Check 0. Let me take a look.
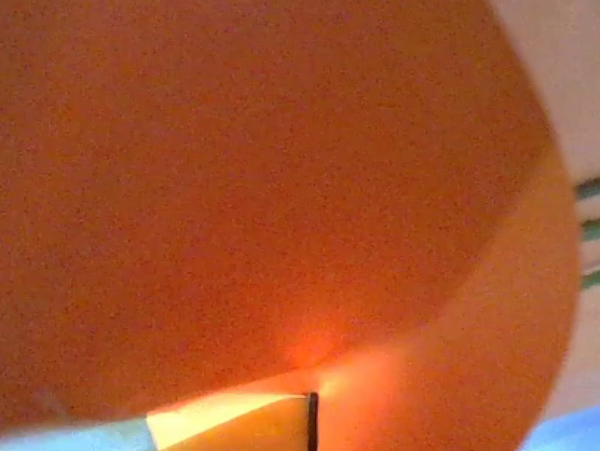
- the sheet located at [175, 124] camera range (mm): 97
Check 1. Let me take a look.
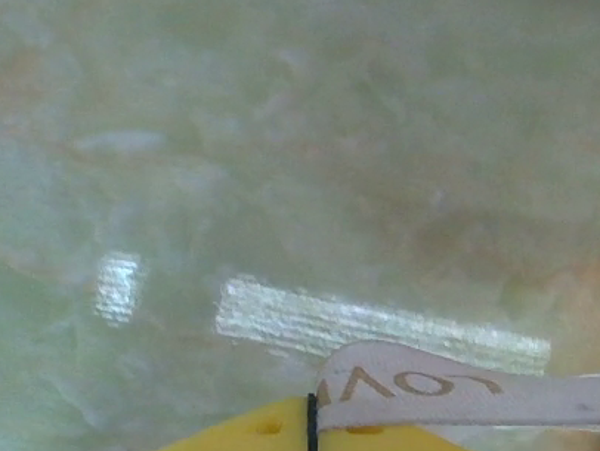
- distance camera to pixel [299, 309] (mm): 221
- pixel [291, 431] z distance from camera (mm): 78
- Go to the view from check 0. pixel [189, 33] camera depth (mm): 84
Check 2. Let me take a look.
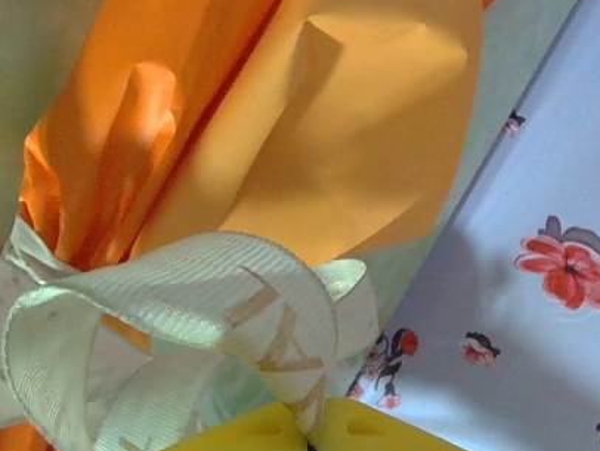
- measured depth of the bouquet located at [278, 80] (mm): 152
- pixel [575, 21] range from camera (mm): 656
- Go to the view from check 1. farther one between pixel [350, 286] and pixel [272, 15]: pixel [350, 286]
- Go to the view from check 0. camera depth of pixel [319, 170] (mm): 114
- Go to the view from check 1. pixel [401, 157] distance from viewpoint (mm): 198
